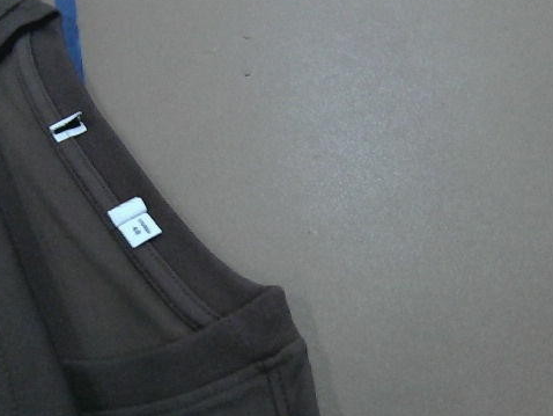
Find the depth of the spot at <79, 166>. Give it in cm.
approx. 21 cm

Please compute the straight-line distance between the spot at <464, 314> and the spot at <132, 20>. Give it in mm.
approx. 190 mm

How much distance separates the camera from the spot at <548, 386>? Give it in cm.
approx. 17 cm

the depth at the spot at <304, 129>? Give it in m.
approx. 0.22 m

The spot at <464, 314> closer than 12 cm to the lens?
no

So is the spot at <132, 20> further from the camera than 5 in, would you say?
yes

